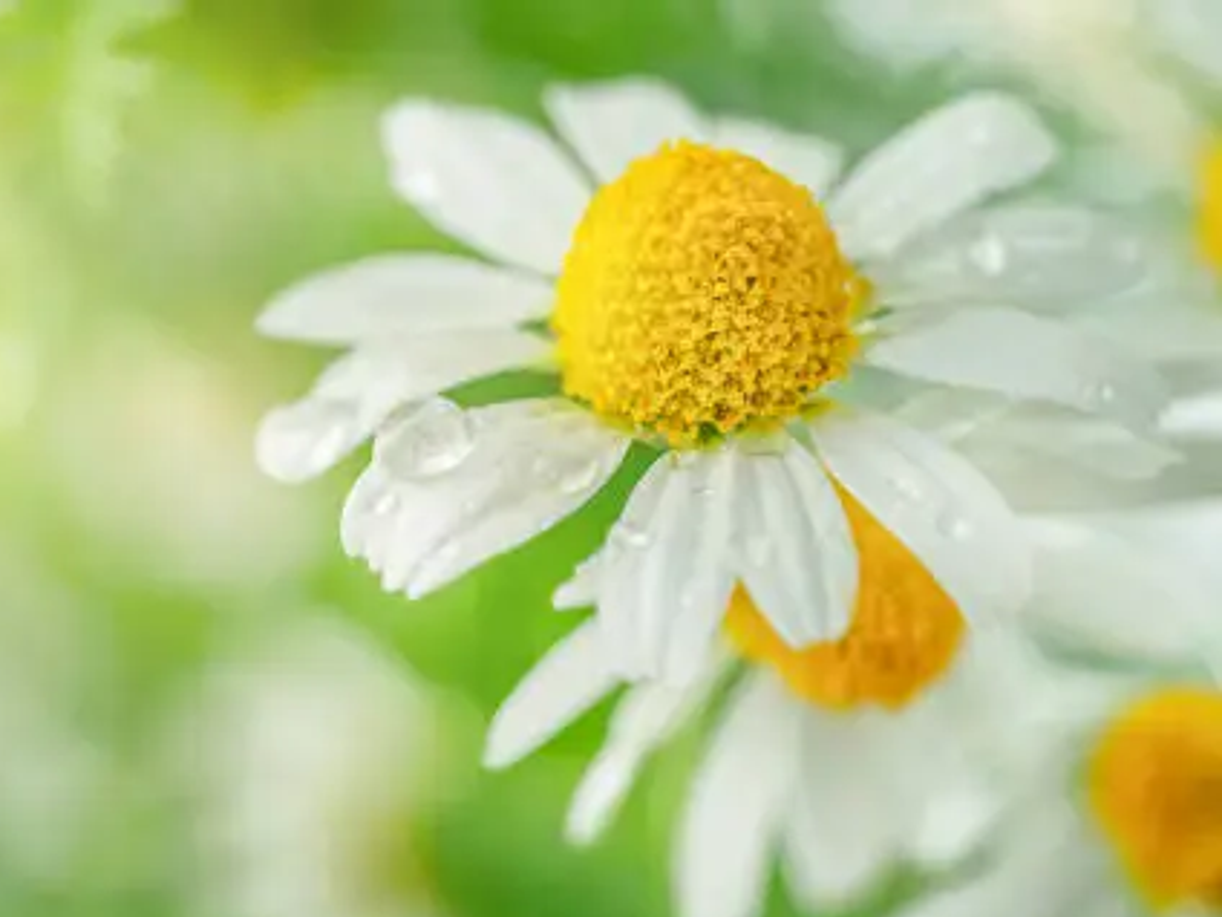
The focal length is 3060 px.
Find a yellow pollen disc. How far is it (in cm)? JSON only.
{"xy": [701, 295], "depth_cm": 8.2}
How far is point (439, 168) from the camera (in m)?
0.09
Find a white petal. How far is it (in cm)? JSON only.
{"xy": [1021, 361], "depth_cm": 8.1}
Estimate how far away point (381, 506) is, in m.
0.08
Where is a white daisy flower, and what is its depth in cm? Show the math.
Position in the image: (693, 359)
Edges: (269, 419), (1142, 367)
Apparent size = sqrt((1142 - 269)**2 + (419 - 367)**2) = 875 px
Actual size ~ 2.4 cm
Depth = focal length * actual size / apparent size = 3060 * 2.4 / 875 = 8.4 cm
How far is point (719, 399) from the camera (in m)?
0.08
